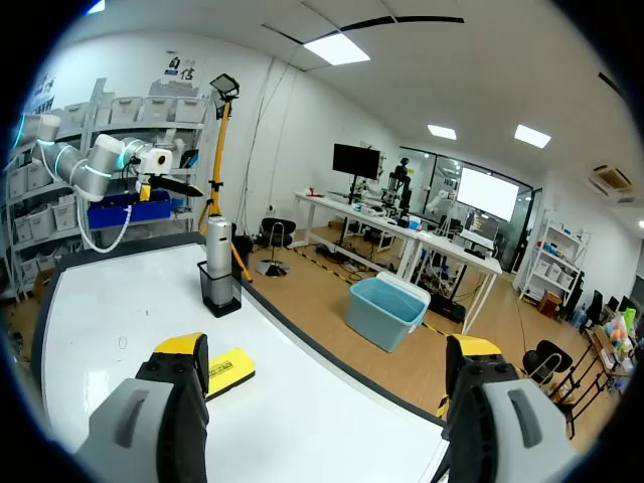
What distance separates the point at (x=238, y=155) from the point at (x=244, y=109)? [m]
The 3D distance between the point at (x=238, y=155) and the point at (x=244, y=109) comes to 0.608 meters.

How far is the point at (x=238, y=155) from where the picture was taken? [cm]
The camera is separated from the point at (x=238, y=155) by 228.1 centimeters.

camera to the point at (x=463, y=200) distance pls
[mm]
The point at (x=463, y=200) is at a depth of 1711 millimeters.

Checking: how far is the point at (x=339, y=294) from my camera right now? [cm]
Looking through the camera, the point at (x=339, y=294) is about 202.1 centimeters away.

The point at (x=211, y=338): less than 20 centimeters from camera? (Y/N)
N

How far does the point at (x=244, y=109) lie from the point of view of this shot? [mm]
From the viewpoint of this photo, the point at (x=244, y=109) is 2056 millimeters away.

